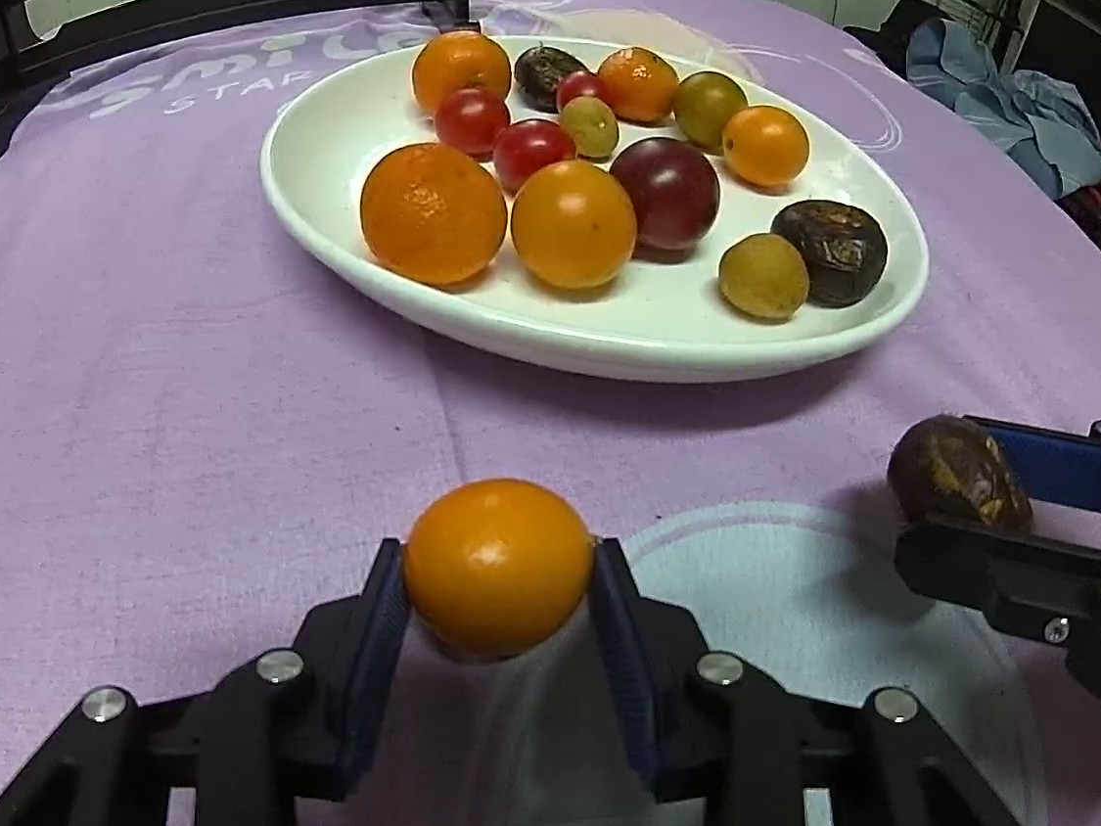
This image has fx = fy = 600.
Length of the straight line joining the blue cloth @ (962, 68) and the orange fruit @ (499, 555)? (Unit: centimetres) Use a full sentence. The distance separating the blue cloth @ (962, 68) and the orange fruit @ (499, 555) is roughly 125.7 cm.
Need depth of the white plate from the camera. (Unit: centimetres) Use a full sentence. The white plate lies at roughly 17.4 cm from the camera.
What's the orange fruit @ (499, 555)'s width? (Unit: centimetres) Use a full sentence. The width of the orange fruit @ (499, 555) is 3.4 cm.
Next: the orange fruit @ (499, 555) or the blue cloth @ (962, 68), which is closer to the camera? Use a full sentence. From the camera's viewpoint, the closer of the orange fruit @ (499, 555) and the blue cloth @ (962, 68) is the orange fruit.
